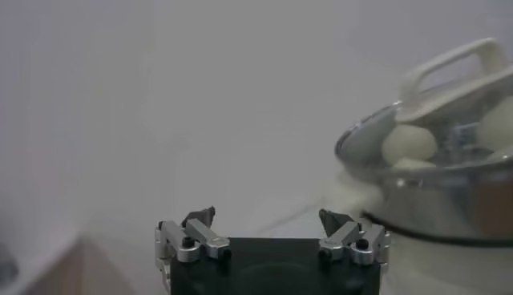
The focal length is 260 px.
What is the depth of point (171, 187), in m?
0.65
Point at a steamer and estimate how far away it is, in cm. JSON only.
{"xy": [449, 196], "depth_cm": 21.5}
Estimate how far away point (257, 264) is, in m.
0.14
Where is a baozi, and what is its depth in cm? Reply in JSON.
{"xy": [409, 143], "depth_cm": 38.0}
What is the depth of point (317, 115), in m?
0.64
